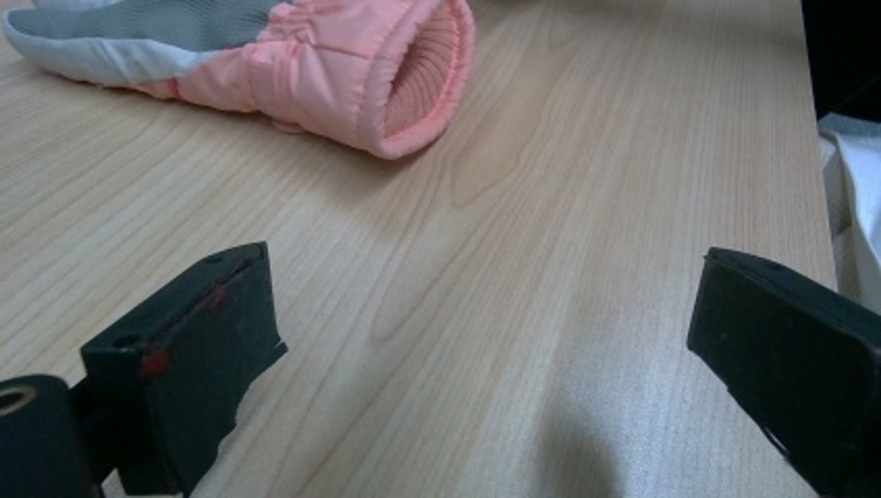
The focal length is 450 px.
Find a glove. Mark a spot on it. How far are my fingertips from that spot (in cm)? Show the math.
Where the fingertips would meet: pixel (479, 279), depth ≈ 11.4 cm
Glove: pixel (350, 67), depth ≈ 14.5 cm
Forward = object depth - fingertip depth = 14.5 - 11.4 = 3.1 cm
Right of the fingertips ≈ -3.9 cm
Down from the fingertips ≈ -6.6 cm
Straight-line distance = sqrt(forward^2 + right^2 + down^2) = sqrt(3.1^2 + (-3.9)^2 + (-6.6)^2) = 8.3 cm
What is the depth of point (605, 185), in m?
0.172
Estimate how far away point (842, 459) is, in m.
0.060
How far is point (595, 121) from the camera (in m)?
0.198
